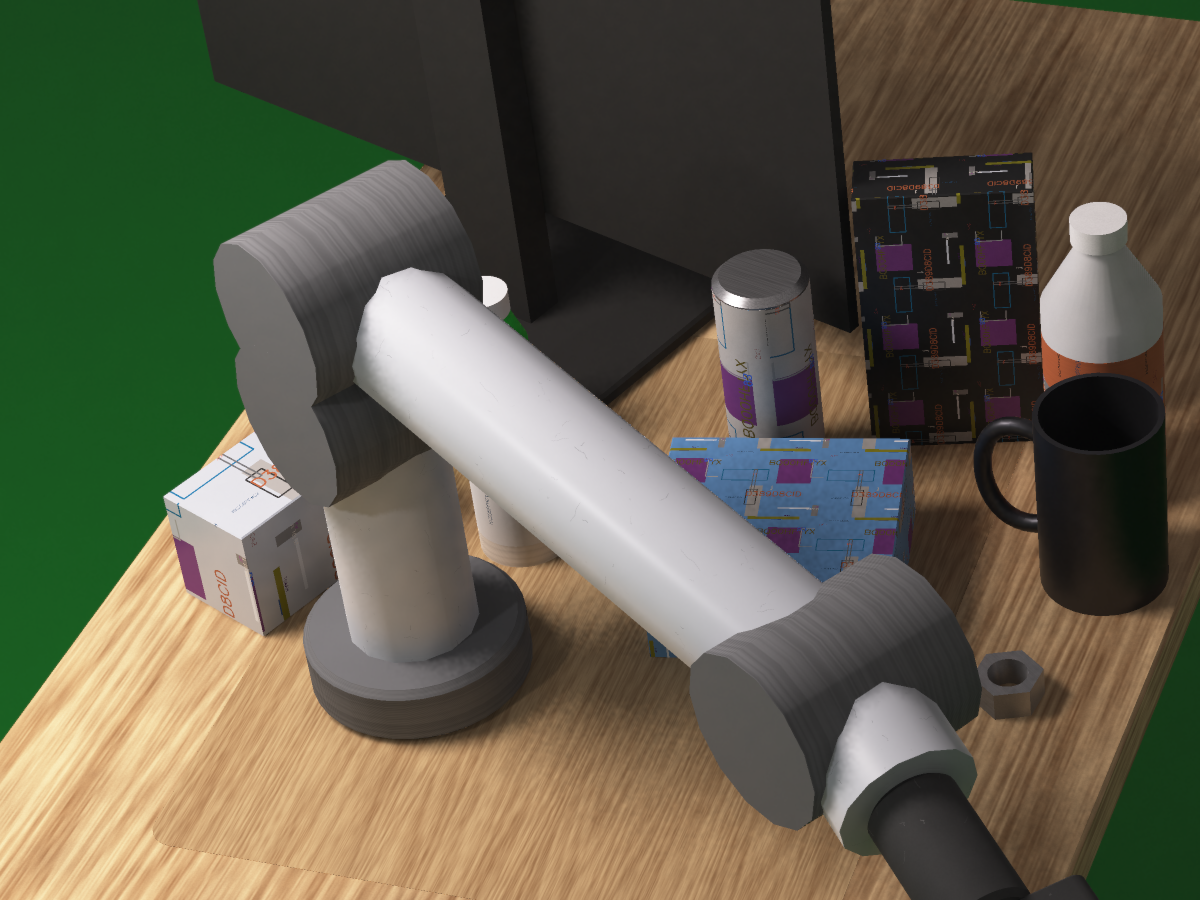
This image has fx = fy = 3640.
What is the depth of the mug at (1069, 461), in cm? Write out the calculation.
Real span ≈ 12.3 cm
Edge pixels: (1068, 378), (1073, 610)
Span in pixels = √((1073 − 1068)² + (610 − 378)²) = 232 px
Depth = focal length × real span ÷ span in pixels = 3640 × 12.3 ÷ 232 = 193.0 cm
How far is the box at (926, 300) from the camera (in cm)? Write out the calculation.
Real span ≈ 9.6 cm
Edge pixels: (860, 304), (1038, 296)
Span in pixels = √((1038 − 860)² + (304 − 296)²) = 178 px
Depth = focal length × real span ÷ span in pixels = 3640 × 9.6 ÷ 178 = 196.3 cm
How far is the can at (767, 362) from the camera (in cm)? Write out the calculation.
Real span ≈ 10.5 cm
Edge pixels: (757, 249), (775, 437)
Span in pixels = √((775 − 757)² + (437 − 249)²) = 189 px
Depth = focal length × real span ÷ span in pixels = 3640 × 10.5 ÷ 189 = 202.2 cm
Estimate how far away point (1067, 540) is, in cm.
188.9
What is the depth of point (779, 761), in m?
1.627
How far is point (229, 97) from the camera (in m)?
3.670
